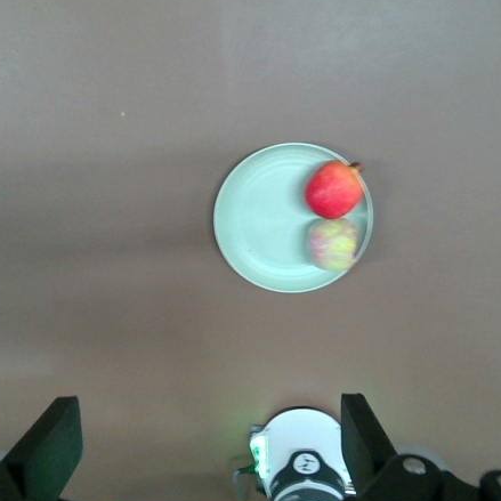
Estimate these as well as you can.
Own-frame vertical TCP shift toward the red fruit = Up
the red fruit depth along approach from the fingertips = 401 mm
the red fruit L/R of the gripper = Right
